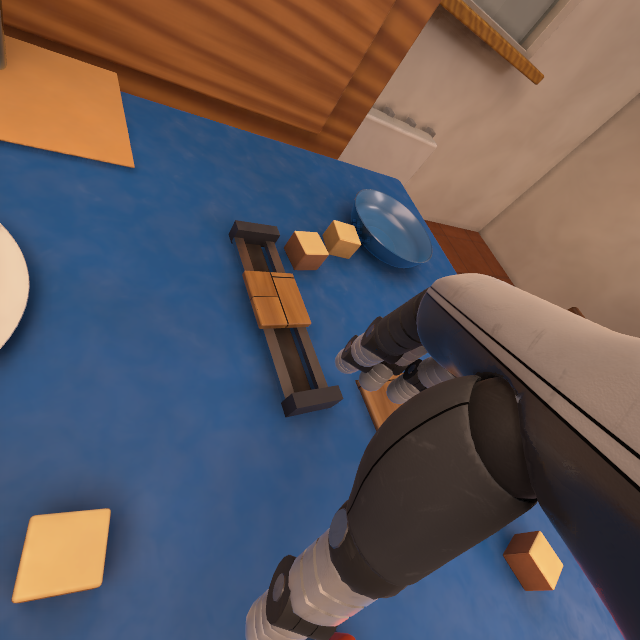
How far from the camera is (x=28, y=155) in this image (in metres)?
0.477

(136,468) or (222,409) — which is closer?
(136,468)

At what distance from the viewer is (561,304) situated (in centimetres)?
297.2

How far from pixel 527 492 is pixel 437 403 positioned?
0.096ft

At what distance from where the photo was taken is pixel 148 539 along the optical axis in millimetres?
328

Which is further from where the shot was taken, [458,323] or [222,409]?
[222,409]

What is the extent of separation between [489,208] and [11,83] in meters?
3.378

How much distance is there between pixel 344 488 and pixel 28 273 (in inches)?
16.82

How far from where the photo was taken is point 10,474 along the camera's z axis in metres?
0.304

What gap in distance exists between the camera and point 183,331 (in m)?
0.456

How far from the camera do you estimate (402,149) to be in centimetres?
204.6

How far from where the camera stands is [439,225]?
10.215 ft

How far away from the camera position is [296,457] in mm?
443

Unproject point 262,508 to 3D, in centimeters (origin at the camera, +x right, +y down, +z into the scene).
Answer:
(-6.2, 20.2, 39.2)

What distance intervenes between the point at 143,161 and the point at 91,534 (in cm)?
52.5

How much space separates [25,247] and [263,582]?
0.440 meters

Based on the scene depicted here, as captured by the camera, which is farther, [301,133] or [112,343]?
[301,133]

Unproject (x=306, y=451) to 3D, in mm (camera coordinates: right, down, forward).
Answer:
(-17, 164, 455)

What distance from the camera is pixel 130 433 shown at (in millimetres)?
365

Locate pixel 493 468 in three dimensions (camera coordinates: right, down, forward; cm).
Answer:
(4.3, 3.7, 9.1)

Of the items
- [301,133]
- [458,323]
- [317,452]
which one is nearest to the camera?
[458,323]

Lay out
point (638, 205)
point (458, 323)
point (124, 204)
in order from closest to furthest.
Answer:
1. point (458, 323)
2. point (124, 204)
3. point (638, 205)

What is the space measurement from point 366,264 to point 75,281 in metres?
0.508
